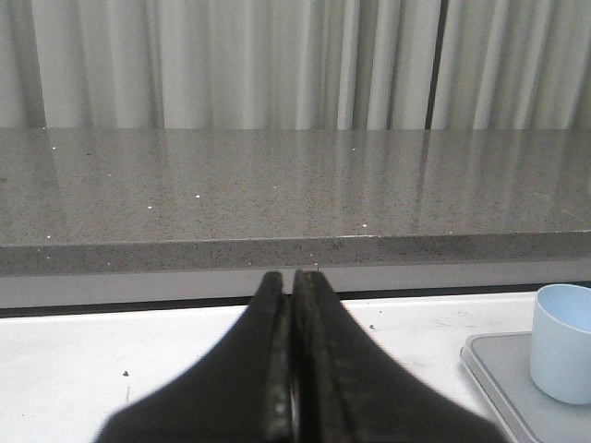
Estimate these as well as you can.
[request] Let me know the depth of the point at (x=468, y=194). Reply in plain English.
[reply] The point at (x=468, y=194) has a depth from the camera of 726 mm.
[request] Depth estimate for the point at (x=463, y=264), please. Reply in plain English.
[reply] The scene depth at the point at (x=463, y=264) is 611 mm.
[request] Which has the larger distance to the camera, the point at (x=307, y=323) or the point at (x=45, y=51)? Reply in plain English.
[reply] Between the point at (x=45, y=51) and the point at (x=307, y=323), the one that lies farther from the camera is the point at (x=45, y=51).
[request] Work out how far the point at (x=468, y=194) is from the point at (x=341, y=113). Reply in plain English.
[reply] The real-world distance between the point at (x=468, y=194) and the point at (x=341, y=113) is approximately 517 mm.
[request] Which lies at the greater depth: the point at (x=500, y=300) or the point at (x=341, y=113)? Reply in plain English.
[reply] Comparing the point at (x=341, y=113) and the point at (x=500, y=300), the more distant object is the point at (x=341, y=113).
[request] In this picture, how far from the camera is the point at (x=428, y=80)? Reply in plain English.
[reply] The point at (x=428, y=80) has a depth from the camera of 1158 mm.
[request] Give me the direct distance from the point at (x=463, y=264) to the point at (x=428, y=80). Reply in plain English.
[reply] The distance from the point at (x=463, y=264) to the point at (x=428, y=80) is 682 mm.
